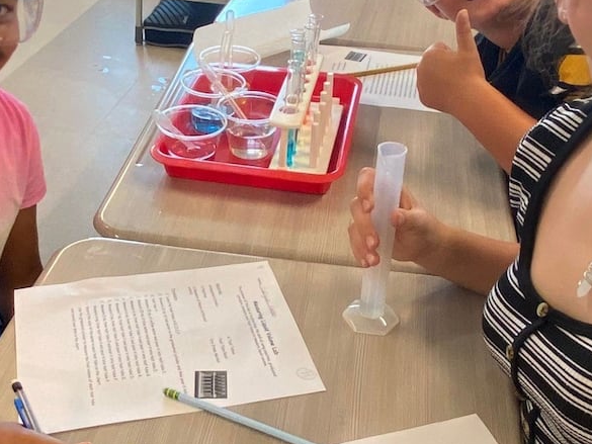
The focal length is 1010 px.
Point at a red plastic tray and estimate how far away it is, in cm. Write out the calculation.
Location: (259, 169)
Endpoints: (173, 177), (356, 114)
Size in the image = sqrt((356 - 173)**2 + (177 - 114)**2) = 194 px
Physical size ~ 22.8 cm
Depth = focal length * physical size / size in the image = 1010 * 22.8 / 194 = 118.7 cm
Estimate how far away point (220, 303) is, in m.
0.986
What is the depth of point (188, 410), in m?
0.868
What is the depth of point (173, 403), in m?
0.872
